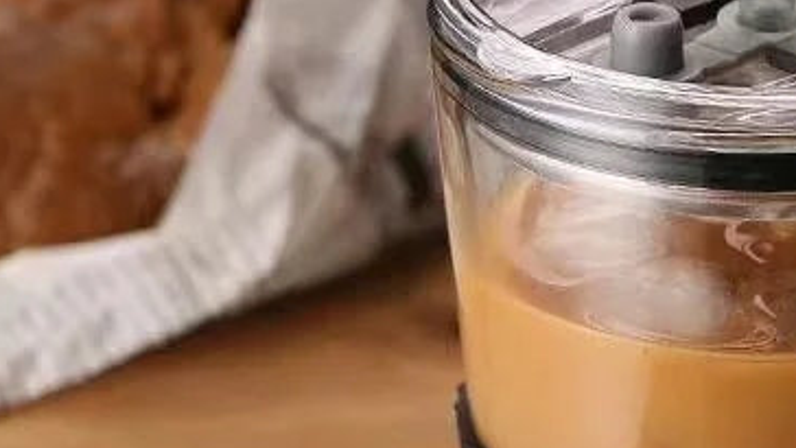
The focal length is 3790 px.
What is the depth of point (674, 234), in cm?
50.6
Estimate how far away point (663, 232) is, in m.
0.507
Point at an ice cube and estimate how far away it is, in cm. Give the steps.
Location: (663, 302)
Endpoints: (580, 298), (735, 304)
Apparent span = √((735 - 580)² + (304 - 298)²) = 155 px
Real span ≈ 2.1 cm
Depth = focal length × real span / apparent span = 3790 × 2.1 / 155 = 51.3 cm
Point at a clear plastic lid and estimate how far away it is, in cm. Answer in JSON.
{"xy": [733, 92], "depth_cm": 49.3}
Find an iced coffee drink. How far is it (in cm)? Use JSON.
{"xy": [759, 440], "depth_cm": 51.6}
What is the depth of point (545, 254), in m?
0.520
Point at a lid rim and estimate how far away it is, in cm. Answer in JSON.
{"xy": [748, 105], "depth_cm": 49.2}
